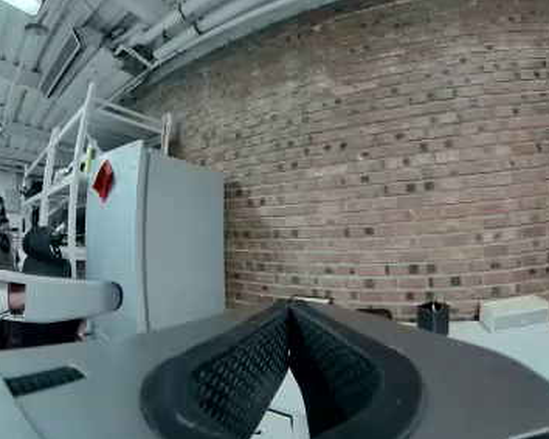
Report the depth value at the spot at pixel (355, 73).
101.8 centimeters

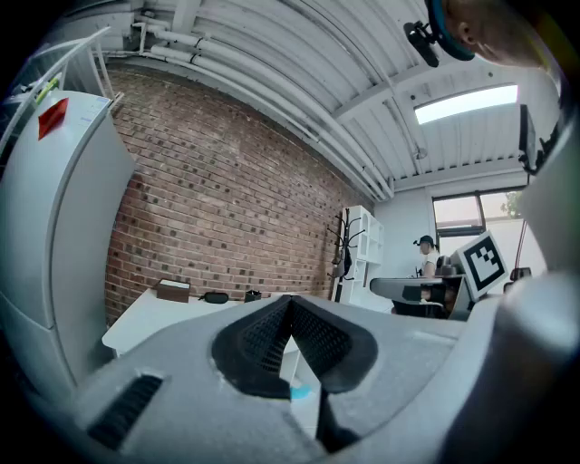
Report the depth value at the spot at pixel (341, 109).
125.1 centimeters

